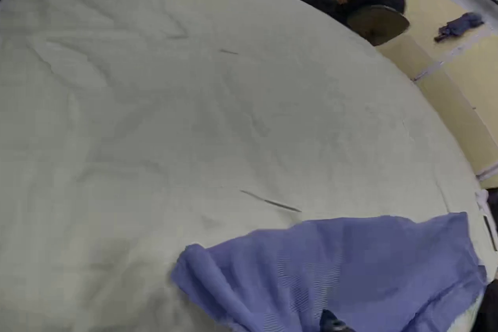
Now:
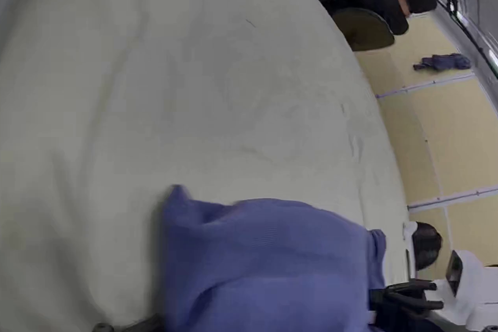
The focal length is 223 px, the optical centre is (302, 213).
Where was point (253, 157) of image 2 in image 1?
[393, 189]
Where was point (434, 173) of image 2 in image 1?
[490, 136]
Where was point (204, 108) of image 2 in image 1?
[373, 175]
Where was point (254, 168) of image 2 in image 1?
[396, 194]
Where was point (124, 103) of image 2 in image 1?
[356, 185]
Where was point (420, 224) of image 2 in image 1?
[490, 190]
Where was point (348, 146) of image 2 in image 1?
[421, 155]
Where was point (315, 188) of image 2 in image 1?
[417, 193]
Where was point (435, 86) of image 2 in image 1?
[461, 52]
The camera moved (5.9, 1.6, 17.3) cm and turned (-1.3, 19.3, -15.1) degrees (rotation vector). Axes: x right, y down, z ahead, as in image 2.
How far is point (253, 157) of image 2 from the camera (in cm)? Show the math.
In image 1: (393, 189)
Lens distortion: too large to triangulate
Depth ≈ 13.5 cm
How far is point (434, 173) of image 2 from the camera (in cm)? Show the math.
In image 1: (490, 136)
Lens distortion: too large to triangulate
Depth ≈ 141.4 cm
